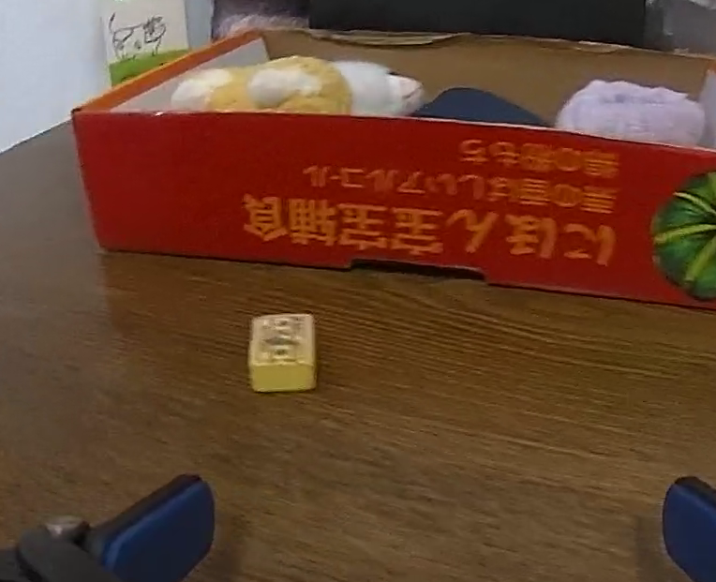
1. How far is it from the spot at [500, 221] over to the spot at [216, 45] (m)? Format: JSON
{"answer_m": 0.248}
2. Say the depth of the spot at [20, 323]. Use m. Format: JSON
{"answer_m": 0.278}
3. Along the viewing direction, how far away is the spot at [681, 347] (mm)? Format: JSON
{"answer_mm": 243}
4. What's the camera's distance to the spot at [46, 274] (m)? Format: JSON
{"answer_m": 0.317}
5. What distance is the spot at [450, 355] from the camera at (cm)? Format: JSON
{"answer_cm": 24.6}
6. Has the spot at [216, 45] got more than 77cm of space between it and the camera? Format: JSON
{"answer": false}
